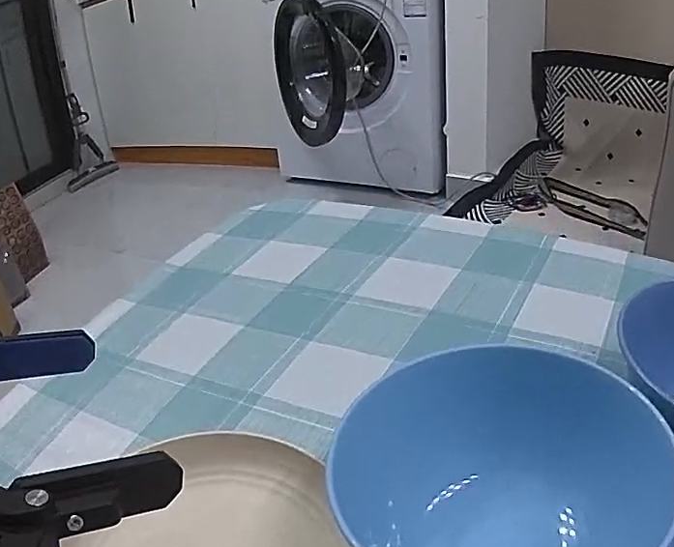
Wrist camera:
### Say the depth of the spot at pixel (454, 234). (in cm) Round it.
approx. 64 centimeters

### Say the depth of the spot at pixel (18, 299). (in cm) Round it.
approx. 172 centimeters

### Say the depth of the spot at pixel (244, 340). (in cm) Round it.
approx. 52 centimeters

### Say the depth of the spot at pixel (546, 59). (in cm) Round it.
approx. 192 centimeters

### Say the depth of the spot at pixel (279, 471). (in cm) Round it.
approx. 35 centimeters

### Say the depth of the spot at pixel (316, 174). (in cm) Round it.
approx. 205 centimeters

